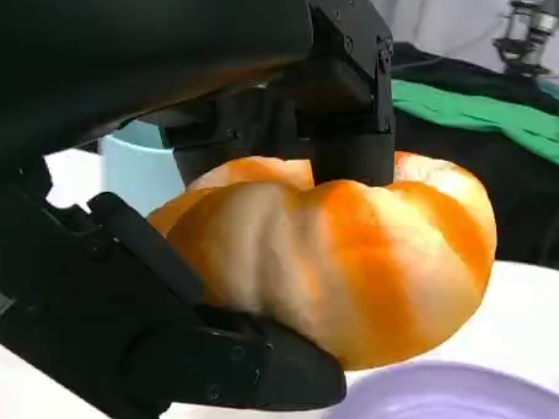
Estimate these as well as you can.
Q: Range to pixel 482,132 in mm? Digits only.
A: 647
Q: From this vantage point, how far off is pixel 79,403 in mm? Digits only.
A: 251
Q: How far from the camera would you say pixel 433,388 is in mm? Digits only.
A: 276
Q: Check whether pixel 52,404 lies at a greater depth than pixel 527,75. Answer yes or no.
A: no
Q: Pixel 79,403 is how far from pixel 527,75 in mm? Digits only.
A: 1103
